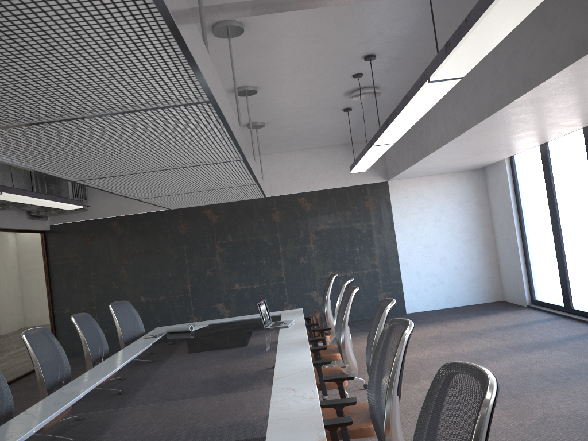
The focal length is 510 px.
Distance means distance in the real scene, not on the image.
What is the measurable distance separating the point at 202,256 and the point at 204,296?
0.76 metres

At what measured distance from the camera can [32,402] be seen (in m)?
6.56

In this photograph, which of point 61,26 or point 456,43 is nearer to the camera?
point 61,26

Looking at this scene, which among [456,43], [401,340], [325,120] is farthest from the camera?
[325,120]

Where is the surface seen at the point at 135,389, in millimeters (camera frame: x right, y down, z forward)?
(-1092, 1163, 3514)

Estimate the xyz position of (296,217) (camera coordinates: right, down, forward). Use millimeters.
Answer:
(38, -60, 9711)

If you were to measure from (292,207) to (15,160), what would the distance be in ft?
22.5

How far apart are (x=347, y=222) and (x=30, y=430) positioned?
7380mm

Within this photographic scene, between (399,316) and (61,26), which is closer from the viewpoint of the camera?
(61,26)

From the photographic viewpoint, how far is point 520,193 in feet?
28.2

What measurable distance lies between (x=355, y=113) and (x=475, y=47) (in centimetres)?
491

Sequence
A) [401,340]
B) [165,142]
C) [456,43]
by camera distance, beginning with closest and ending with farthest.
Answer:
1. [401,340]
2. [456,43]
3. [165,142]

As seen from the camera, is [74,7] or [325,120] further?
[325,120]

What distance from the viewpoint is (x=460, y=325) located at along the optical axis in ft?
26.0

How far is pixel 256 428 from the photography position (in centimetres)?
244

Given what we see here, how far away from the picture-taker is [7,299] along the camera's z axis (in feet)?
26.8

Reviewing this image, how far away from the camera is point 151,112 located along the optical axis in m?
2.45

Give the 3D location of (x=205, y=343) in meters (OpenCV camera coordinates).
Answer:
(-0.85, 1.19, 4.94)

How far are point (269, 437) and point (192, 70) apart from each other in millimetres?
1615

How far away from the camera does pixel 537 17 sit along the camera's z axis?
3734mm

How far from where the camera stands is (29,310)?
346 inches

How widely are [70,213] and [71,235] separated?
0.44 metres

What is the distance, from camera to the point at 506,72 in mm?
4320
